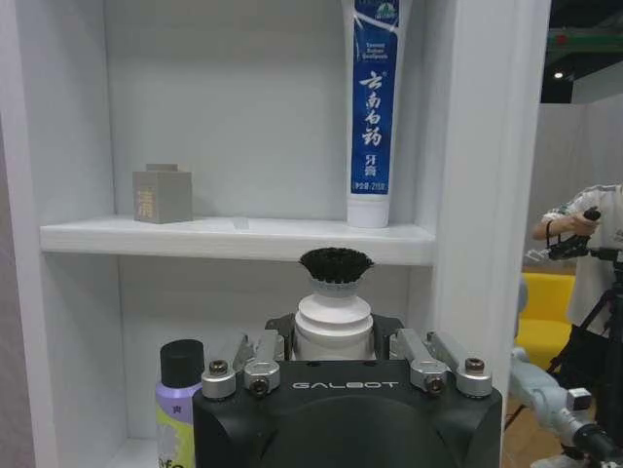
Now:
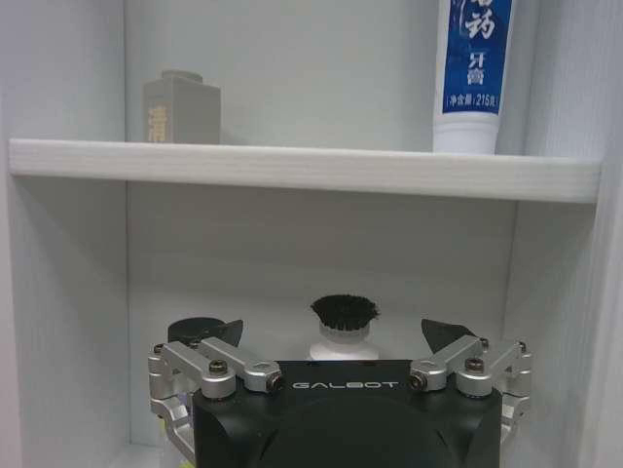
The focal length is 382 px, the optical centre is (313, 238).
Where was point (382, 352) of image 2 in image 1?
[321, 356]
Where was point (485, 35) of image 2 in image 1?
[375, 143]
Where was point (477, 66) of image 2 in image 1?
[371, 164]
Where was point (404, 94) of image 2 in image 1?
[329, 168]
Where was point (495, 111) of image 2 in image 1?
[385, 193]
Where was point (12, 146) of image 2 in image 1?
[42, 232]
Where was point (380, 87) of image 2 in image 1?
[311, 163]
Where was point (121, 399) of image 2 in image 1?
[120, 405]
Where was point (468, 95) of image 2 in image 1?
[366, 183]
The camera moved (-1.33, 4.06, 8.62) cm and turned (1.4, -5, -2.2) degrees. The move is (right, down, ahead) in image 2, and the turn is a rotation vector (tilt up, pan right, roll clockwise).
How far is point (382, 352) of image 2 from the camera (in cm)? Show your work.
Same point in image 1: (321, 356)
Lens distortion: small
Corrected for the turn = (321, 356) rotated by (-1.4, 5, 2.2) degrees = (350, 368)
Disparity in x = 350 - 382 = -32 px
Pixels from centre = 350 - 313 = 37 px
Depth = (focal length * move right - pixels from centre * move ahead) / disparity = (382 * (-1.33) - 37 * 8.62) / (-32) = (-508.06 - 318.94) / (-32) = -827 / (-32) = 25.8 cm
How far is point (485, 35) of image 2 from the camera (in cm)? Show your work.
Same point in image 1: (375, 143)
Lens distortion: small
Corrected for the turn = (375, 143) rotated by (-1.4, 5, 2.2) degrees = (413, 154)
Disparity in y = 154 - 35 = 119 px
Pixels from centre = 154 - 238 = -84 px
Depth = (focal length * move down - pixels from centre * move ahead) / disparity = (382 * 4.06 - (-84) * 8.62) / 119 = (1550.92 - (-724.08)) / 119 = 2275 / 119 = 19.1 cm
